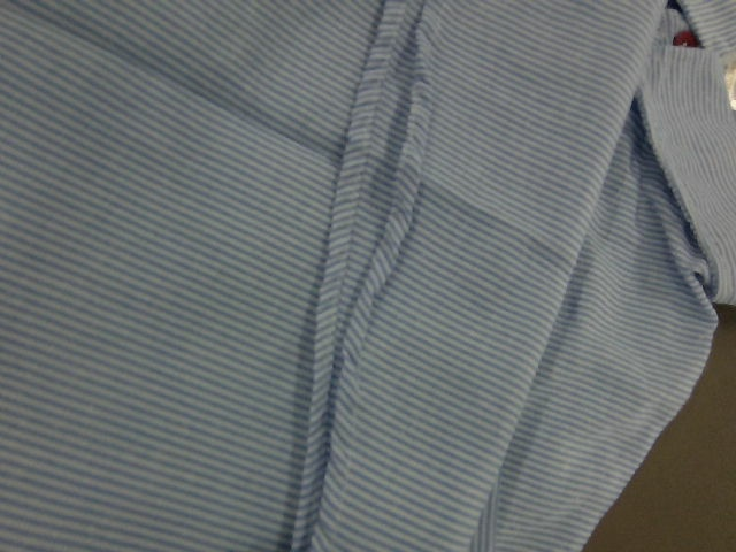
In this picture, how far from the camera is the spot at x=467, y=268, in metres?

~0.171 metres

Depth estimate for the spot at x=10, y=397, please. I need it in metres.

~0.131 metres

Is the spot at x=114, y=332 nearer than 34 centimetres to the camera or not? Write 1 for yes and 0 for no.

1

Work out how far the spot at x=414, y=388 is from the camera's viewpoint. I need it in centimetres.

~16.4 centimetres

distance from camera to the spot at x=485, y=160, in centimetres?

~17.5 centimetres

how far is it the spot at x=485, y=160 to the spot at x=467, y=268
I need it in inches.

~1.4 inches

